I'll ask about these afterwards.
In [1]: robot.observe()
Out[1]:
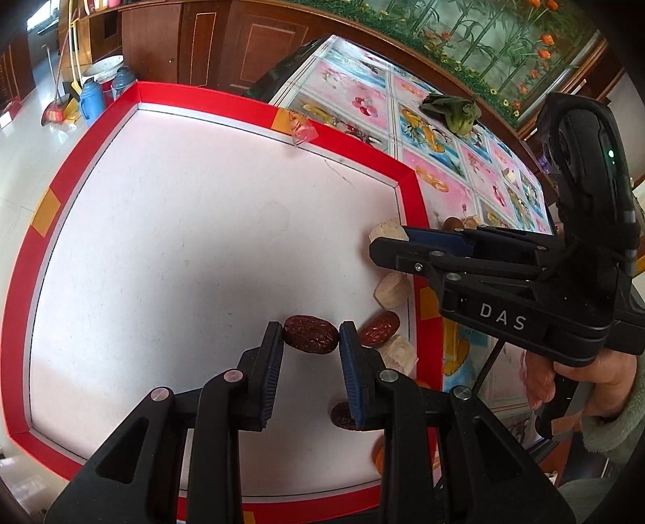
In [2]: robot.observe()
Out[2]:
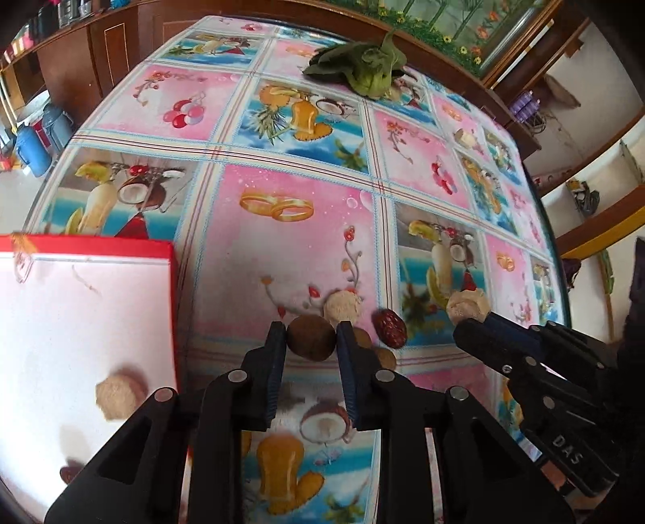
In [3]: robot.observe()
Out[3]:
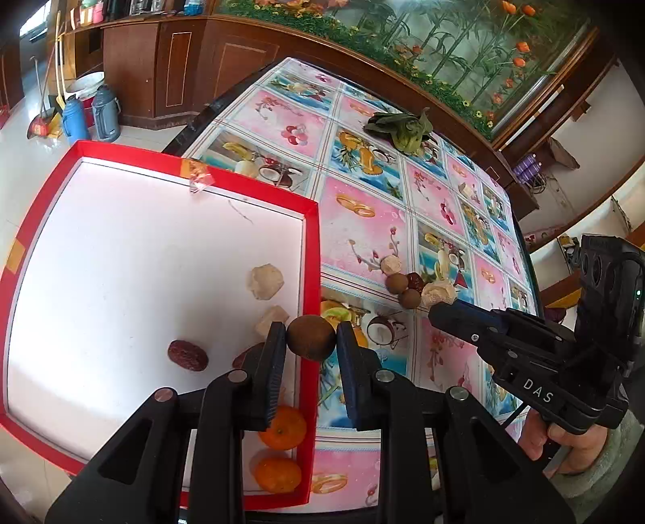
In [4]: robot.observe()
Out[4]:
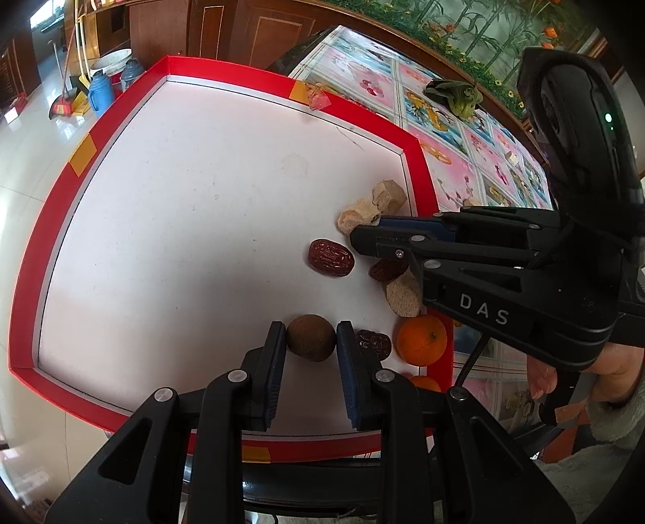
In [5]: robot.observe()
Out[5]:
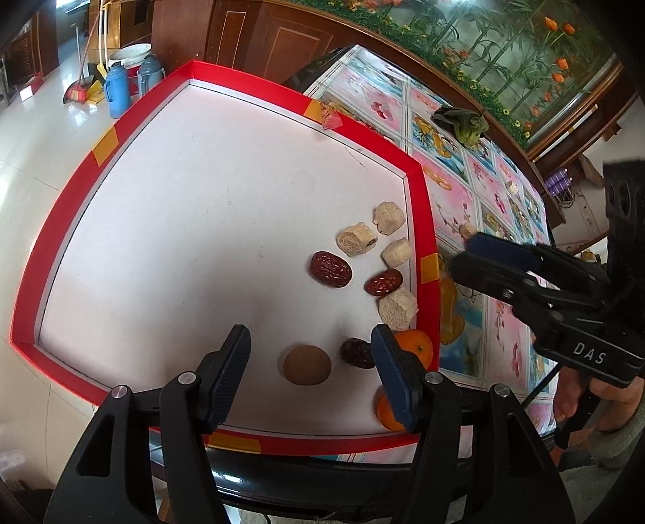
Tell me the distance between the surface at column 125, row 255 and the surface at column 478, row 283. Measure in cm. 19.7 centimetres
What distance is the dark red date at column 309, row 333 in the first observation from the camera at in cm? 11.3 centimetres
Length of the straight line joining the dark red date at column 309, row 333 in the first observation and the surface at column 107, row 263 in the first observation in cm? 11.9 centimetres
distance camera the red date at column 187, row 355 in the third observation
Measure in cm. 13.8 centimetres
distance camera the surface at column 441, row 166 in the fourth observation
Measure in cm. 26.4 centimetres
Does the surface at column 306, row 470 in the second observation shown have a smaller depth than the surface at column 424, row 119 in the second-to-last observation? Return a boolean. true
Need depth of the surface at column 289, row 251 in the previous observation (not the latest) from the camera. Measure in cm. 14.6 centimetres
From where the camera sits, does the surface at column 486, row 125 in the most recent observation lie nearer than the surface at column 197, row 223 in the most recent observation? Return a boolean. false
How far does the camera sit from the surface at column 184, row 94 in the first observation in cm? 14.2 centimetres
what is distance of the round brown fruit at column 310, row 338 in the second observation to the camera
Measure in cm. 11.3 centimetres
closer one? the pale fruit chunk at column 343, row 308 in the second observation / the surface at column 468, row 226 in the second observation the pale fruit chunk at column 343, row 308 in the second observation
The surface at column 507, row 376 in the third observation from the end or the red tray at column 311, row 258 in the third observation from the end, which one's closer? the surface at column 507, row 376 in the third observation from the end
